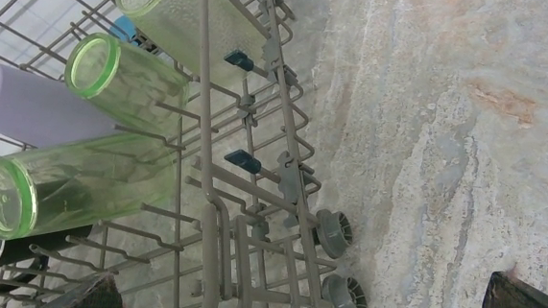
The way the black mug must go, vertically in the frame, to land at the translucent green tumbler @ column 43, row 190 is up.
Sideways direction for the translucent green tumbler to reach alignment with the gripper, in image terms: right.
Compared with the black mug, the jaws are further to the right in the image.
